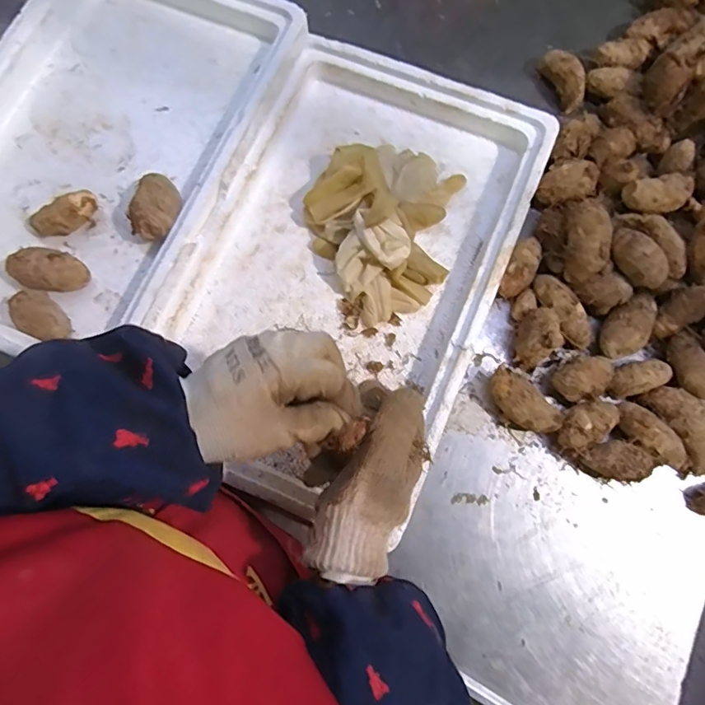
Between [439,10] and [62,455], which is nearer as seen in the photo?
[62,455]

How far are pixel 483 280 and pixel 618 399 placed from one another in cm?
18.1

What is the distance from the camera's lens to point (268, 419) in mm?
311

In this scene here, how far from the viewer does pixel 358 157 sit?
0.517m

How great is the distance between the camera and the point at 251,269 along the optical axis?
532mm

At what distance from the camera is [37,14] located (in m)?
0.558

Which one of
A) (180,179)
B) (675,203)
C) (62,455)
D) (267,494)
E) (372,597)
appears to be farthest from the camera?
(180,179)

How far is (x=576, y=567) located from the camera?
47.8 cm

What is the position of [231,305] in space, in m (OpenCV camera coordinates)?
(-0.126, -0.049, 0.523)

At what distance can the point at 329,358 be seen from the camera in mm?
334

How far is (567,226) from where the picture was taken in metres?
0.495

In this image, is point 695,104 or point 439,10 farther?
point 439,10

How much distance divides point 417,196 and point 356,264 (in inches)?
3.76

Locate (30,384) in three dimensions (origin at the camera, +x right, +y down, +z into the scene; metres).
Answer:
(-0.181, 0.018, 0.284)

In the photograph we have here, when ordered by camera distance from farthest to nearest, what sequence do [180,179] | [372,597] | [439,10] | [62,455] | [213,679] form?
[439,10], [180,179], [372,597], [62,455], [213,679]

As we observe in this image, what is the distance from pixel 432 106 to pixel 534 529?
0.452 metres

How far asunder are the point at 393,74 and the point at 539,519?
485 mm

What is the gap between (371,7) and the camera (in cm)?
62.6

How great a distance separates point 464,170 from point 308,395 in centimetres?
35.8

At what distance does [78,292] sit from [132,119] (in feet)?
0.682

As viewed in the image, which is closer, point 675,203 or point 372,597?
point 372,597

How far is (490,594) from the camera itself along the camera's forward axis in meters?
0.471

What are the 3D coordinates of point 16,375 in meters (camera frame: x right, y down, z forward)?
(-0.190, 0.013, 0.285)
